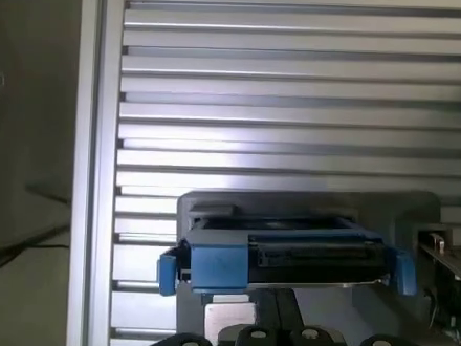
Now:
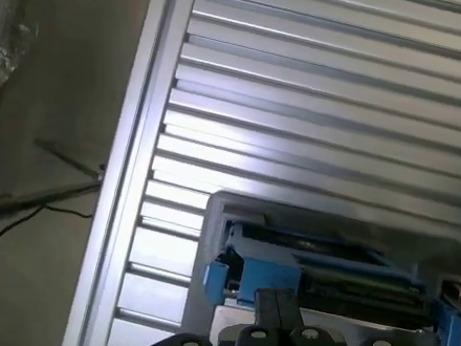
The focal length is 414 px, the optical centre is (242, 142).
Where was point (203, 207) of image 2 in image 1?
[174, 211]
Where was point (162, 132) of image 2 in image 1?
[121, 147]
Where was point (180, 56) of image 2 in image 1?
[122, 69]
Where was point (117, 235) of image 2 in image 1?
[97, 256]
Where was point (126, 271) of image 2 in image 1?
[112, 289]
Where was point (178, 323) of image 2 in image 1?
[174, 330]
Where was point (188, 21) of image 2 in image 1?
[122, 34]
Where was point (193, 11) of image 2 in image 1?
[125, 23]
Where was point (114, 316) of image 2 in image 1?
[110, 336]
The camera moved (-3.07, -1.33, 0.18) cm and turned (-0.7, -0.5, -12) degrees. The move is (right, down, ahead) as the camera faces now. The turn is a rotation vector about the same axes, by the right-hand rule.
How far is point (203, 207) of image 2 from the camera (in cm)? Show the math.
Same point in image 1: (174, 211)
Lens distortion: small
Corrected for the turn = (174, 211) rotated by (0.7, 0.5, 12) degrees = (166, 191)
Shift in x = 166 - 203 = -37 px
Pixels from centre = 166 - 242 = -76 px
Depth = (focal length · move right - pixels from centre · move ahead) / shift = (414 · (-3.07) - (-76) · 0.18) / (-37) = (-1270.98 - (-13.68)) / (-37) = -1257.3 / (-37) = 34.0 cm
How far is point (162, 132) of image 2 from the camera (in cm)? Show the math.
Same point in image 1: (121, 147)
Lens distortion: small
Corrected for the turn = (121, 147) rotated by (0.7, 0.5, 12) degrees = (127, 117)
Shift in x = 127 - 162 = -35 px
Pixels from centre = 127 - 242 = -115 px
Depth = (focal length · move right - pixels from centre · move ahead) / shift = (414 · (-3.07) - (-115) · 0.18) / (-35) = (-1270.98 - (-20.7)) / (-35) = -1250.28 / (-35) = 35.7 cm
